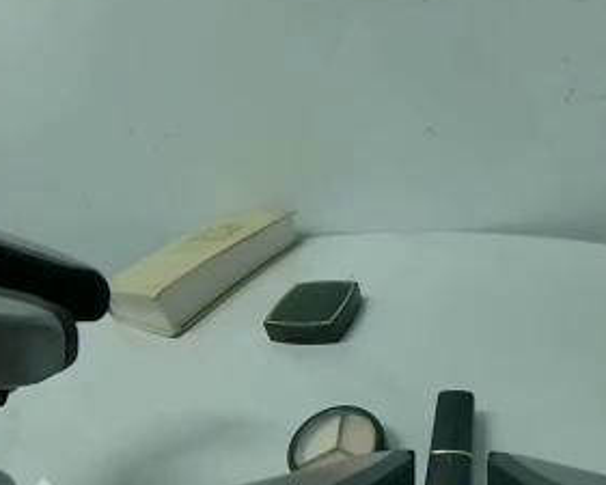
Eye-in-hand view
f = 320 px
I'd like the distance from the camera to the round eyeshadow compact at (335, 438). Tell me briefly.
Maybe 14.9 cm.
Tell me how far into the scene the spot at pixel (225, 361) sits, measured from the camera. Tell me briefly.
Maybe 27.4 cm.
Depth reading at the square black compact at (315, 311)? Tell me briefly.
Looks like 26.3 cm.
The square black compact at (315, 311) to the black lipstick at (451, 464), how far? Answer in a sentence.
I get 16.9 cm.
